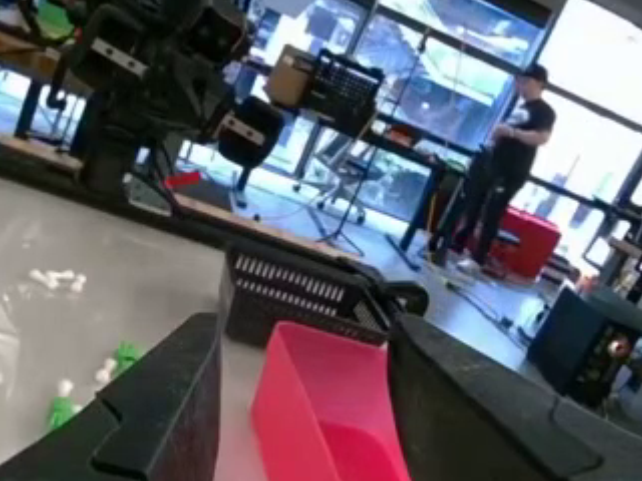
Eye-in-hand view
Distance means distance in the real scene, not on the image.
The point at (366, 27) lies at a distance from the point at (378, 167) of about 0.98 m.
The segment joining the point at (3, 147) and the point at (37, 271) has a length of 0.25 m.
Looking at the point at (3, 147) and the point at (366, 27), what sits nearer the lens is the point at (3, 147).
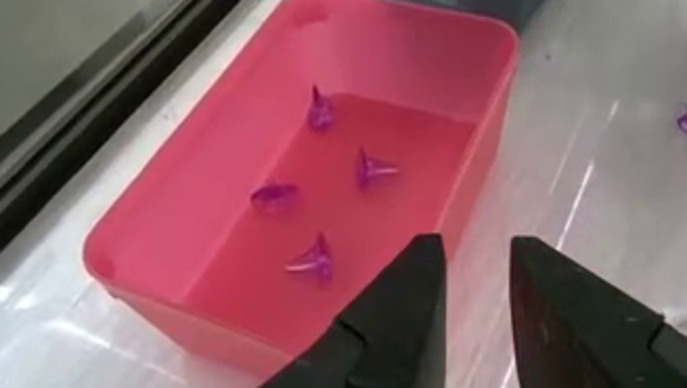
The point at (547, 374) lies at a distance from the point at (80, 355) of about 0.28 m.
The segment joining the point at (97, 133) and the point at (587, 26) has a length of 0.30 m.
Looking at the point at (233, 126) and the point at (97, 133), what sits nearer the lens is the point at (233, 126).
